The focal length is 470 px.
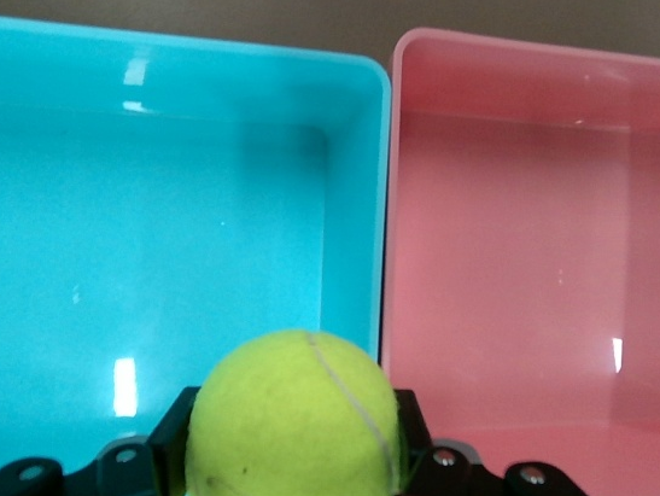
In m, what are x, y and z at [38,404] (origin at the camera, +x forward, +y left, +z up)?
(0.283, 0.177, -0.095)

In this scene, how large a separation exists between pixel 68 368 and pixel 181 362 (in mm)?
67

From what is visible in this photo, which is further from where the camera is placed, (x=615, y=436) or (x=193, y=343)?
(x=615, y=436)

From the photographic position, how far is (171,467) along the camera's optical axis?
127 millimetres

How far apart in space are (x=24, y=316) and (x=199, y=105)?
6.50 inches

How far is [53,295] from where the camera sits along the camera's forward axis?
283mm

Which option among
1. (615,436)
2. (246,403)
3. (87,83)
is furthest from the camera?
(615,436)

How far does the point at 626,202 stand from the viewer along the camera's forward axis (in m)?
0.349

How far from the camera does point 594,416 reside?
35.0 centimetres

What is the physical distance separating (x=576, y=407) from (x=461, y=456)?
0.944 feet

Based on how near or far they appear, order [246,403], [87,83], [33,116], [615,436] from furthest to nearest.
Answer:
[615,436] > [33,116] > [87,83] > [246,403]

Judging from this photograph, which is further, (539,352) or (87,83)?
(539,352)

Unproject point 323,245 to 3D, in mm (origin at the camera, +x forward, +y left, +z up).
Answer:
(308, 4, 2)

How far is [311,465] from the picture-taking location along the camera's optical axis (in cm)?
11.8

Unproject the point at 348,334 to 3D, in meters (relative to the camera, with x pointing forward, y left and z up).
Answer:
(0.251, -0.010, -0.047)

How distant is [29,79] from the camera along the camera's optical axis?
9.57 inches

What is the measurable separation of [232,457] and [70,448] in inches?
8.88

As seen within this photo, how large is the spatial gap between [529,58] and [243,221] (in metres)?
0.188

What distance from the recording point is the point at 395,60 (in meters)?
0.212

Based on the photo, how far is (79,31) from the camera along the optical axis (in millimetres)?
189

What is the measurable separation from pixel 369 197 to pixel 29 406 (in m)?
0.241

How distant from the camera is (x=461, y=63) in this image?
24.1 centimetres

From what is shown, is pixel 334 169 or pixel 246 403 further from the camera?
pixel 334 169
